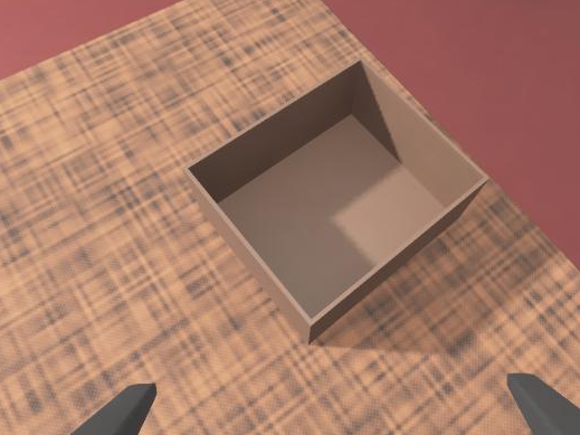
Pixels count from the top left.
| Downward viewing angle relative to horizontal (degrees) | 66 deg |
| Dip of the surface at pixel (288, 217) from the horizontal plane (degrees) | 0 deg |
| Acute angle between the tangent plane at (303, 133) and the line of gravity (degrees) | 0 deg |
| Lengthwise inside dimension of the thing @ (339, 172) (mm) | 103 mm |
